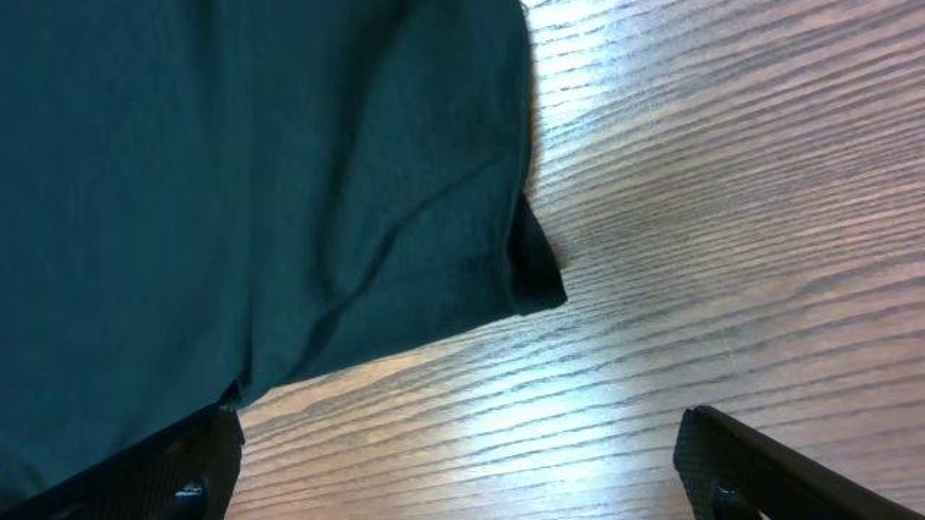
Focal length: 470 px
> Determine if the black T-shirt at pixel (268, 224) is positioned left of the end effector. (yes/no)
Yes.
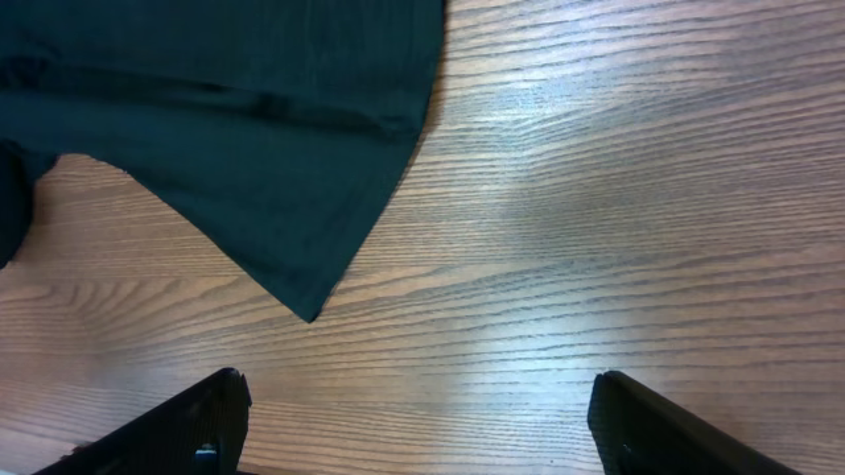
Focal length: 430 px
> Determine if the black T-shirt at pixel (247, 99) is positioned left of the end effector. (yes/no)
Yes.
